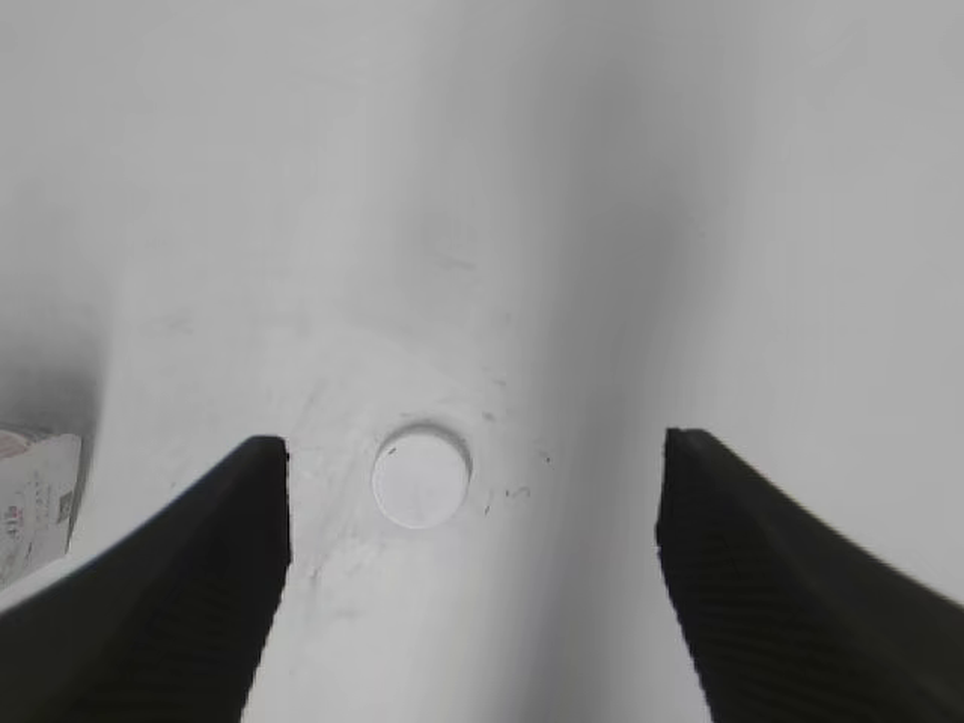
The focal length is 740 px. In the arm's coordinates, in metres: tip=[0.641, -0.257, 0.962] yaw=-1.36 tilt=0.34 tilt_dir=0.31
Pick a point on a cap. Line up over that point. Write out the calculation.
Cap: at (420, 475)
Going straight down, the gripper lands at: (485, 359)
Offset right in the picture ≈ -0.027 m
Offset up in the picture ≈ -0.048 m
Picture right, in the arm's axes = (cos(yaw), sin(yaw)) = (cos(-1.36), sin(-1.36)) = (0.209, -0.978)
Picture up, in the arm's axes = (-sin(yaw), cos(yaw)) = (0.978, 0.209)
Move = offset right · picture right + offset up · picture up = -0.027 · (0.209, -0.978) + (-0.048) · (0.978, 0.209) = (-0.053, 0.016) m
Target = tip + move = (0.641, -0.257) + (-0.053, 0.016) = (0.588, -0.241) m
Distance to move = √((-0.053)² + 0.016²) = 0.055 m
Lined up to begin with (within 0.02 m)? 0.055 ≥ 0.02, so no
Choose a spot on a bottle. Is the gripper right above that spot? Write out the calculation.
Bottle: at (35, 496)
Going straight down, the gripper lands at: (485, 359)
Offset right in the picture ≈ -0.161 m
Offset up in the picture ≈ -0.044 m
Picture right, in the arm's axes = (cos(yaw), sin(yaw)) = (cos(-1.36), sin(-1.36)) = (0.209, -0.978)
Picture up, in the arm's axes = (-sin(yaw), cos(yaw)) = (0.978, 0.209)
Move = offset right · picture right + offset up · picture up = -0.161 · (0.209, -0.978) + (-0.044) · (0.978, 0.209) = (-0.077, 0.148) m
Target = tip + move = (0.641, -0.257) + (-0.077, 0.148) = (0.564, -0.109) m
Distance to move = √((-0.077)² + 0.148²) = 0.167 m
Lined up (within 0.02 m)? 0.167 ≥ 0.02, so no
